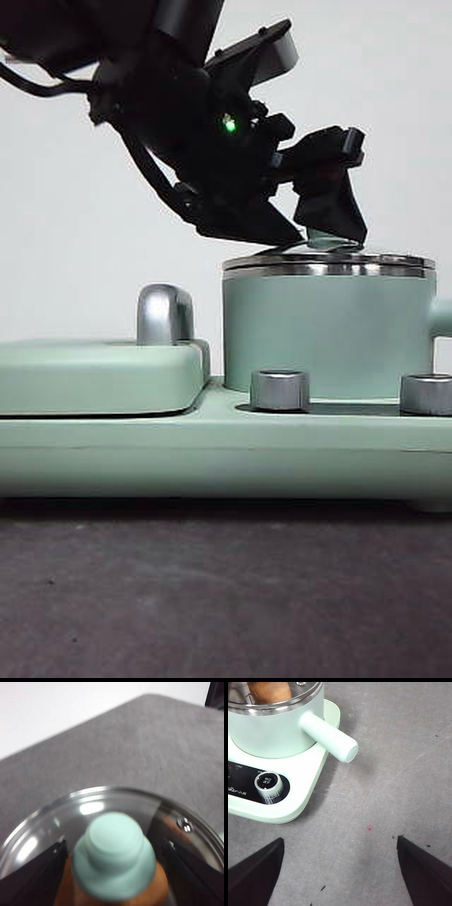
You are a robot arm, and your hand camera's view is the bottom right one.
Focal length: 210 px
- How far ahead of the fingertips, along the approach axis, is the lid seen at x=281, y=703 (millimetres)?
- The lid seen at x=281, y=703: 165 mm.
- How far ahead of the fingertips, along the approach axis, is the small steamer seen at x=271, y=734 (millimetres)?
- The small steamer seen at x=271, y=734: 183 mm.
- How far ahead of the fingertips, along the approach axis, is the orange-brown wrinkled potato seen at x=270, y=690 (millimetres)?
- The orange-brown wrinkled potato seen at x=270, y=690: 218 mm.
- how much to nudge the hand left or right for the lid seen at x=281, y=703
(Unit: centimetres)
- Roughly 7.0 cm to the left.
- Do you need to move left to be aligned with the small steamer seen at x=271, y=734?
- yep
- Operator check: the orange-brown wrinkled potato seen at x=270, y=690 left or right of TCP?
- Should be left.
